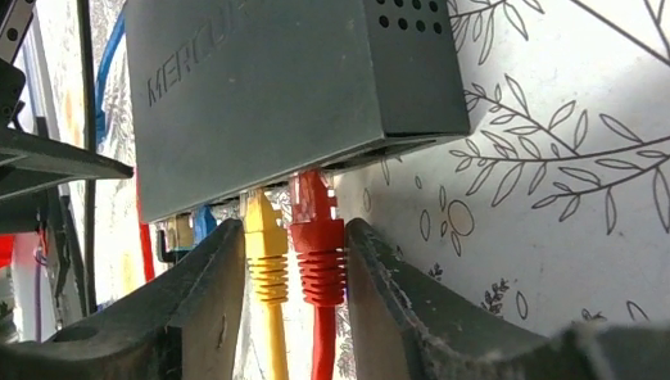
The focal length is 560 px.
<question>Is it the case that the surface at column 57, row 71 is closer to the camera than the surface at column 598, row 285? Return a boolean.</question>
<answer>False</answer>
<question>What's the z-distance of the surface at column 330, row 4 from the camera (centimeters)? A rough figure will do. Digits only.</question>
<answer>12</answer>
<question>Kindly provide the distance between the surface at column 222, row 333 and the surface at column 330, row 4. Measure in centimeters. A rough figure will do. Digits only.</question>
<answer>7</answer>
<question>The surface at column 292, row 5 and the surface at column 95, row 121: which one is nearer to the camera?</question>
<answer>surface at column 292, row 5</answer>
